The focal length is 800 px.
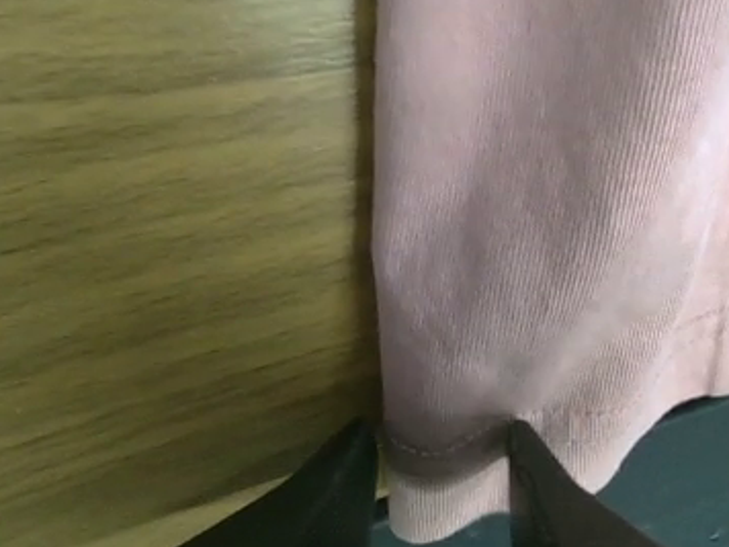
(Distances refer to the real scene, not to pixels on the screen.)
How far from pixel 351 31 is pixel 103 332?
53 millimetres

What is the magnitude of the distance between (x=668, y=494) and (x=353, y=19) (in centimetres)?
16.5

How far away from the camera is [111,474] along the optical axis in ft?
0.433

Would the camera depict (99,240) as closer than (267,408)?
Yes

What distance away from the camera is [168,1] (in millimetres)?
96

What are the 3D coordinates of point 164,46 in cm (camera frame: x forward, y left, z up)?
(9.8, 2.3, 2.6)

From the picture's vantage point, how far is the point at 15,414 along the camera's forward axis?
0.391 feet

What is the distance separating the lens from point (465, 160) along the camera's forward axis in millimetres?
117

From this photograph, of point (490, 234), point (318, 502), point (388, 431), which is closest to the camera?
point (318, 502)

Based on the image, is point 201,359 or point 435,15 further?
point 201,359

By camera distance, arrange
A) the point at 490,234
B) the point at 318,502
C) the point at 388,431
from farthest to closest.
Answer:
the point at 388,431 → the point at 490,234 → the point at 318,502

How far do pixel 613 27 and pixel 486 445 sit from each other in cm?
7.4

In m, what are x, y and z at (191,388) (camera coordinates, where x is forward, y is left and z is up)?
(0.128, 0.027, -0.018)

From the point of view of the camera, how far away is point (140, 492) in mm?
136

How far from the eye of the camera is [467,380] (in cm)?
12.9

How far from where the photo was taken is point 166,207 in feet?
0.360

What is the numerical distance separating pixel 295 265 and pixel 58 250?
0.032 m

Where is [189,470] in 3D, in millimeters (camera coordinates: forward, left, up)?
(138, 29, -33)

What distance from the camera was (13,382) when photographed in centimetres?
11.6

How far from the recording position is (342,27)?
10.4 centimetres

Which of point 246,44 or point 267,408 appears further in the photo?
point 267,408

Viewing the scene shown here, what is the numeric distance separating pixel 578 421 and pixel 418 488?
0.032 m
